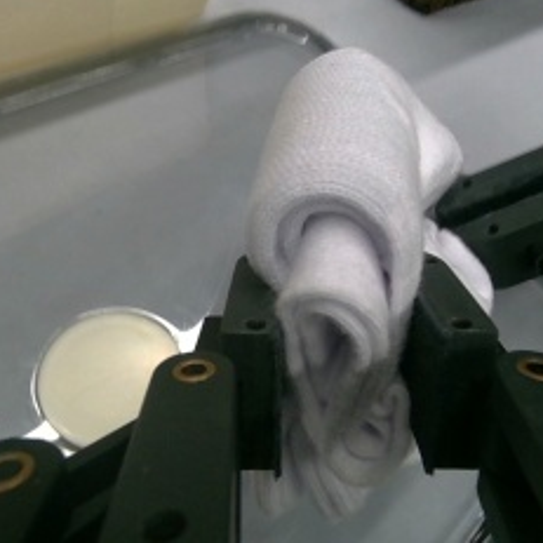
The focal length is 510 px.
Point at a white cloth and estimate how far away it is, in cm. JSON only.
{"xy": [363, 153], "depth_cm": 8.4}
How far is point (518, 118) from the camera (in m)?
0.241
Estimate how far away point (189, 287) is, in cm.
15.0
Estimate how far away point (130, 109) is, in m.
0.176
